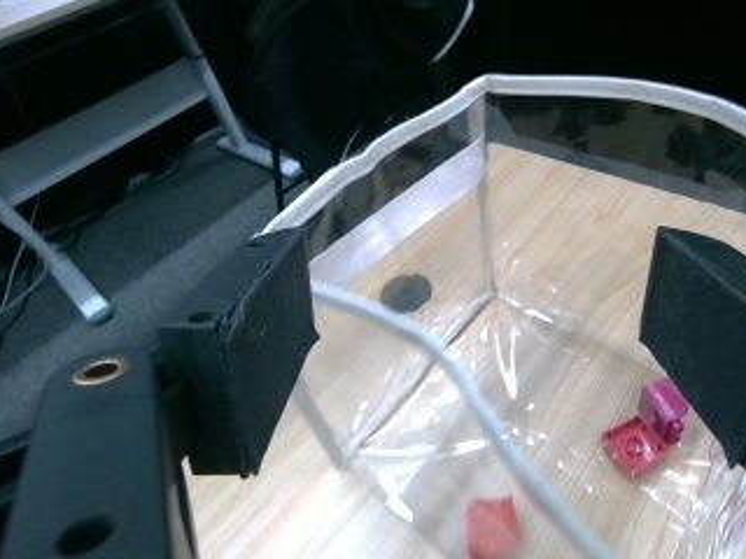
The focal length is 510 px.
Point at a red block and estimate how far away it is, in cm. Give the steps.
Pixel: (493, 522)
Opposite edges: (467, 527), (516, 527)
Size in pixels = 516 − 467 = 49 px
Physical size ≈ 3.0 cm
Distance = focal length × physical size ÷ size in pixels = 510 × 3.0 ÷ 49 = 31.2 cm
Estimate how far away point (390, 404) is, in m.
0.40
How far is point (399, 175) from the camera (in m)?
0.30
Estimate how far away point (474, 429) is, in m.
0.38
